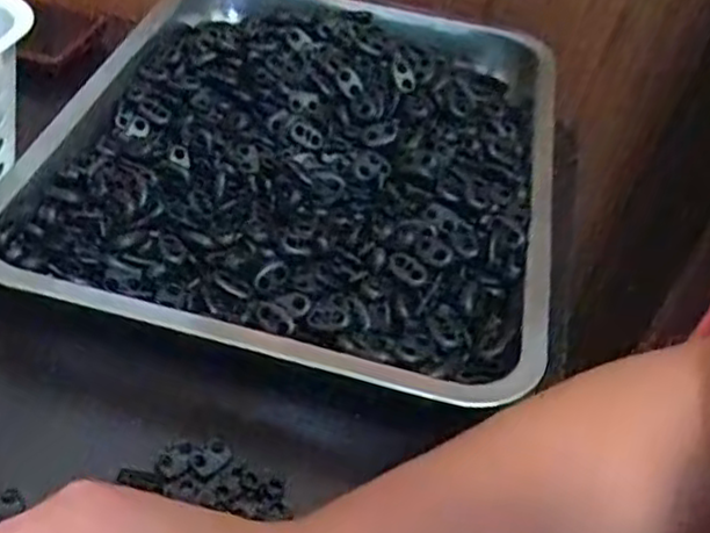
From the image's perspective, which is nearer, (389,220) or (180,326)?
(180,326)

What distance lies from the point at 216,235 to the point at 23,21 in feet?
0.45

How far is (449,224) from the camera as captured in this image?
434 mm

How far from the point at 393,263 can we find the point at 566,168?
0.36 meters

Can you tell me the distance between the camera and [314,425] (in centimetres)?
37.0

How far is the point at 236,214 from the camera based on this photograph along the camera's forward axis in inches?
17.08

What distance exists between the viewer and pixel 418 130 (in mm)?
490

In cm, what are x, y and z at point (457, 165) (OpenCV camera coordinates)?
(5.7, -5.7, 47.3)

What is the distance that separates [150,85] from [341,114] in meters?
0.12

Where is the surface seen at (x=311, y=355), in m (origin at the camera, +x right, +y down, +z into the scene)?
(-0.018, 0.038, 0.343)

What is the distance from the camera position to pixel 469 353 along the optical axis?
374mm

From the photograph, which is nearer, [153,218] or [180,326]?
[180,326]

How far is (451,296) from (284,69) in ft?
0.65

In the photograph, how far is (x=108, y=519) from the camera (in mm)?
213

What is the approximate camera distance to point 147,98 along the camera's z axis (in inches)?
19.55

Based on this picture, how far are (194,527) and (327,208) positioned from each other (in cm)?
24.3

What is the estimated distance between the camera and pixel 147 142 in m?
0.47

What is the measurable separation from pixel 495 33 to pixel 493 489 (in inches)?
18.09

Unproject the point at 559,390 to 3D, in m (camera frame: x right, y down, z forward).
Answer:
(0.083, 0.051, 0.348)

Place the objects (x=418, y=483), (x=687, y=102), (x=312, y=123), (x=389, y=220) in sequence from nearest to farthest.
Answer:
(x=418, y=483), (x=389, y=220), (x=312, y=123), (x=687, y=102)

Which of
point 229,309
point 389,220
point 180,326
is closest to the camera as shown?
point 180,326

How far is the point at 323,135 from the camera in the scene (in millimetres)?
477

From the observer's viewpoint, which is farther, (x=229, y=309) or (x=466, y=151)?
(x=466, y=151)
